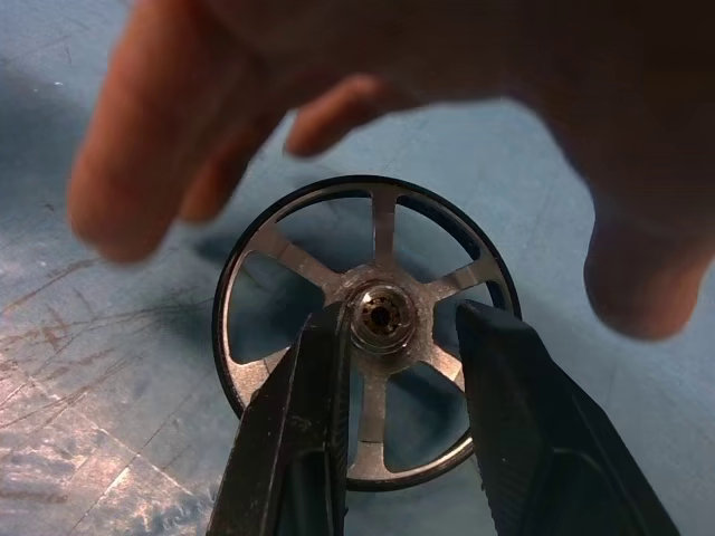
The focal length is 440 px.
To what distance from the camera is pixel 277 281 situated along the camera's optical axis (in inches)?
5.85

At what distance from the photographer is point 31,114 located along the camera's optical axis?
166mm

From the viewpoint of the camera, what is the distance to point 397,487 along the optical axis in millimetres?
115

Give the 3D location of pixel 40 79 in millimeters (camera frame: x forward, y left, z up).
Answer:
(177, 128, 77)

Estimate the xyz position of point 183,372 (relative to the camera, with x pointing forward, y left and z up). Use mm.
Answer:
(126, 49, -30)

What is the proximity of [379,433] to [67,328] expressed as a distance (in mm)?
93

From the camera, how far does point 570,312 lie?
17.2cm

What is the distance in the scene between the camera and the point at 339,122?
13.7 cm

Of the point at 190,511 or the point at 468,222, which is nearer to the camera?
the point at 190,511

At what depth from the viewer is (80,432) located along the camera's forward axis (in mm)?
112

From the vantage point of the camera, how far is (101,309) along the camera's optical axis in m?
0.13

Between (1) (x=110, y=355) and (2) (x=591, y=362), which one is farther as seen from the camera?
(2) (x=591, y=362)

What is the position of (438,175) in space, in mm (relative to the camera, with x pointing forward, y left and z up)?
(202, -39, 42)

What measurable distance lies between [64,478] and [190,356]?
0.134 ft

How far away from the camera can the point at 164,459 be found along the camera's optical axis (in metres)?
0.11

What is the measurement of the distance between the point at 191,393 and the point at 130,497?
28 mm

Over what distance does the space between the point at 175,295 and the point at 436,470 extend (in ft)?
0.31

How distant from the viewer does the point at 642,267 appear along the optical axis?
66mm

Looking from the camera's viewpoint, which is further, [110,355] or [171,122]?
[110,355]

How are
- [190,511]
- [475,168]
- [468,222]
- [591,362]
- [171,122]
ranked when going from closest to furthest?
[171,122] → [190,511] → [468,222] → [591,362] → [475,168]

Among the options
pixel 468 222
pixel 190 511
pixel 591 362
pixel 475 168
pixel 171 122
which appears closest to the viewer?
pixel 171 122

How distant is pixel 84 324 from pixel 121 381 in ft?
0.07

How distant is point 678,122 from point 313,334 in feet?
0.20
